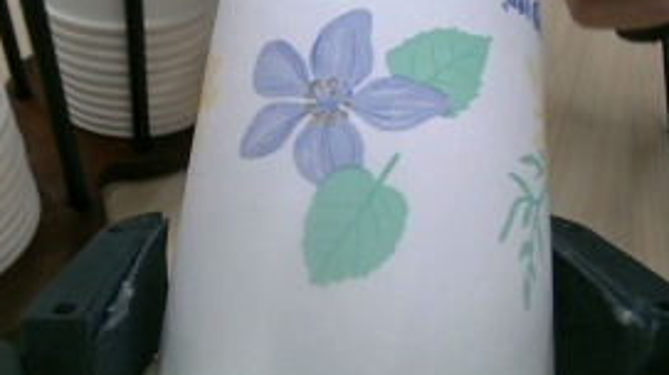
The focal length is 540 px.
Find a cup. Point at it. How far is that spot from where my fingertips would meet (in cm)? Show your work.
Where the fingertips would meet: pixel (332, 248), depth ≈ 11.4 cm
Cup: pixel (344, 201), depth ≈ 5.8 cm
Ahead = object depth - fingertip depth = 5.8 - 11.4 = -5.6 cm
Right of the fingertips ≈ -0.3 cm
Down from the fingertips ≈ -0.9 cm
Total distance = √(ahead² + right² + down²) = √((-5.6)² + (-0.3)² + (-0.9)²) = 5.7 cm
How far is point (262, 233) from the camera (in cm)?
6.0
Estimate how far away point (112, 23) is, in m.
0.188
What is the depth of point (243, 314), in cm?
6.0
